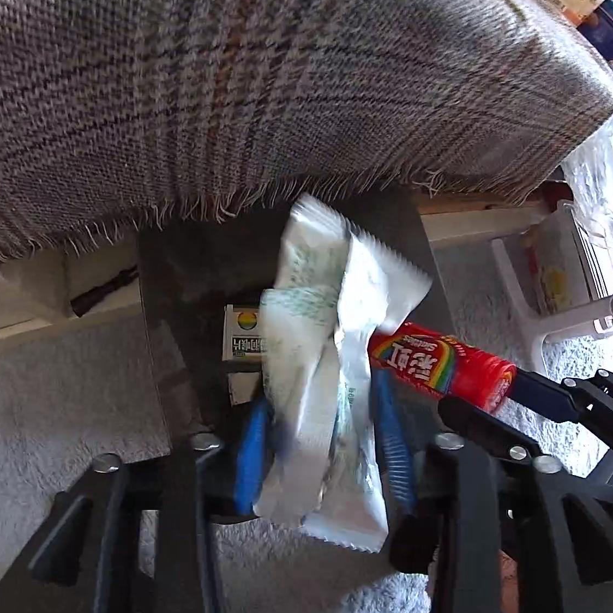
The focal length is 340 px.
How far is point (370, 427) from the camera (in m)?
0.101
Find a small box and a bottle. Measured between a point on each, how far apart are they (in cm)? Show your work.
Small box: pixel (241, 340), depth ≈ 17.5 cm
Bottle: pixel (426, 360), depth ≈ 15.6 cm
Difference in the image plane ≈ 9.4 cm
Depth difference = 17.5 - 15.6 = 1.9 cm
Straight-line distance = √(difference in the image plane² + depth difference²) = √(9.4² + 1.9²) = 9.6 cm
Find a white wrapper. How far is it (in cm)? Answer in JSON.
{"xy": [317, 411], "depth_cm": 9.7}
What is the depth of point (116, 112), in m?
0.082
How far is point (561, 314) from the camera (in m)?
0.474
